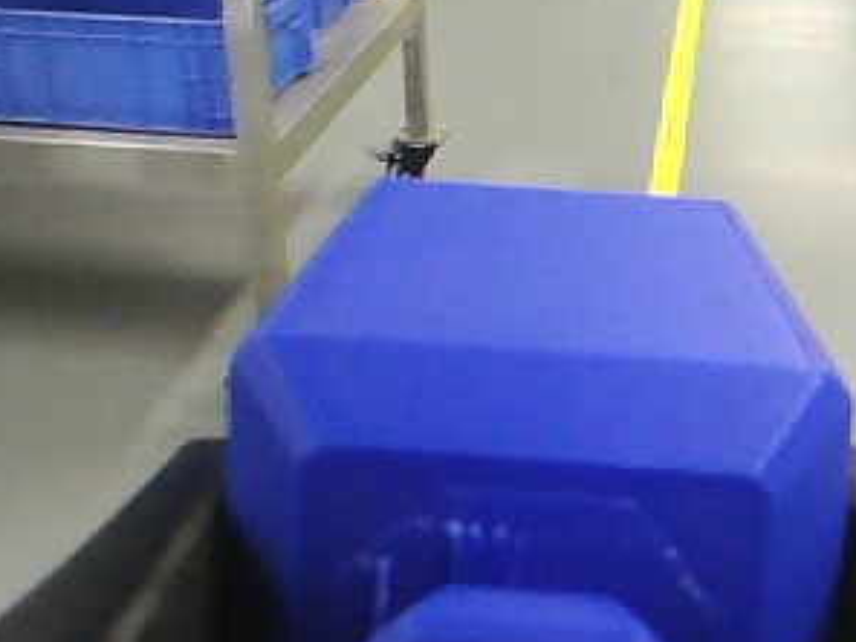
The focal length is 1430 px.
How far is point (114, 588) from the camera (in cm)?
9.1
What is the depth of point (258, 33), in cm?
173.7
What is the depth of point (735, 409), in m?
0.097
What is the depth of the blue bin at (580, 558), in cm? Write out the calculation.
Physical size ≈ 4.1 cm
Opposite edges: (258, 558), (840, 558)
Size in the image = 840 - 258 = 582 px
Distance from the camera = focal length · physical size / size in the image = 1430 · 4.1 / 582 = 10.1 cm
